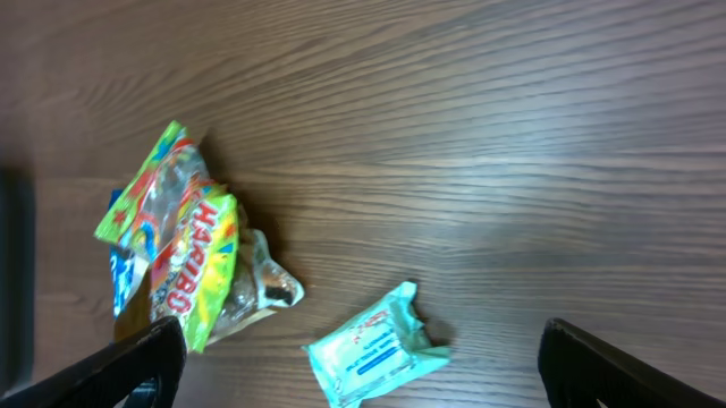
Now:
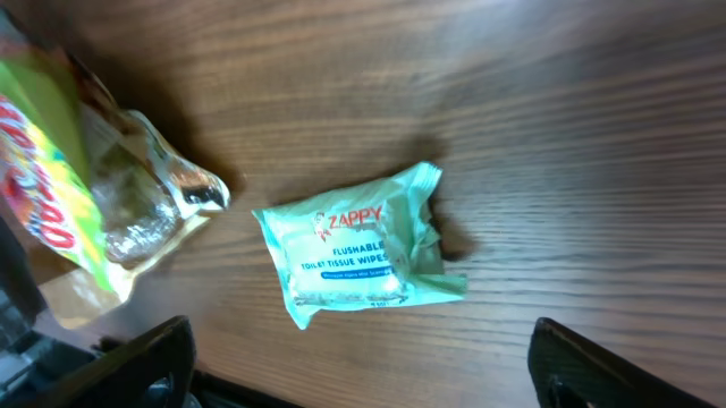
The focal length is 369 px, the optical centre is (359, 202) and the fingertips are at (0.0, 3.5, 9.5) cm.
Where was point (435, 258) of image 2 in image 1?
[425, 344]
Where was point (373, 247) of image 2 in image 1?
[387, 333]
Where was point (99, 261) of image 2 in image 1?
[205, 324]
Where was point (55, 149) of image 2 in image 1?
[224, 245]
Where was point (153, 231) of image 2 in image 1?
[232, 314]
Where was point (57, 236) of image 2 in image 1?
[178, 302]
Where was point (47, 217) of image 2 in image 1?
[181, 287]
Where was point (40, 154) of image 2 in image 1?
[210, 247]
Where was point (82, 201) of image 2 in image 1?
[217, 280]
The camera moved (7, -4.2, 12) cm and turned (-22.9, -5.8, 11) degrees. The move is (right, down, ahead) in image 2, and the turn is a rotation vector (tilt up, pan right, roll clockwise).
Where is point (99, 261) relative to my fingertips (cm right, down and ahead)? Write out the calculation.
Same point in image 1: (205, 324)
Lens distortion: small
Without the rotation = (205, 324) rotated by (22.9, 5.8, -11) degrees = (265, 193)
Shift in x = 265 - 99 = 166 px
Pixels from centre = 265 - 359 = -94 px
Depth = (focal length * move right - pixels from centre * move ahead) / shift = (369 * 7 - (-94) * 12) / 166 = (2583 - (-1128)) / 166 = 3711 / 166 = 22.4 cm
Right of the camera ~ -16.0 cm
Down from the camera ~ 3.6 cm
From the fingertips = (right, down, depth) - fingertips = (-16.0, 3.6, 22.4) - (0.0, 3.5, 9.5) = (-16.0, 0.1, 12.9) cm
If I closed now, would that point be between the fingertips? no
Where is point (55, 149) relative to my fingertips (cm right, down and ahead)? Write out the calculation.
Same point in image 1: (224, 245)
Lens distortion: small
Without the rotation = (224, 245) rotated by (22.9, 5.8, -11) degrees = (259, 118)
Shift in x = 259 - 55 = 204 px
Pixels from centre = 259 - 359 = -100 px
Depth = (focal length * move right - pixels from centre * move ahead) / shift = (369 * 7 - (-100) * 12) / 204 = (2583 - (-1200)) / 204 = 3783 / 204 = 18.5 cm
Right of the camera ~ -15.5 cm
Down from the camera ~ -2.7 cm
From the fingertips = (right, down, depth) - fingertips = (-15.5, -2.7, 18.5) - (0.0, 3.5, 9.5) = (-15.5, -6.2, 9.0) cm
If I closed now, would that point be between the fingertips? no
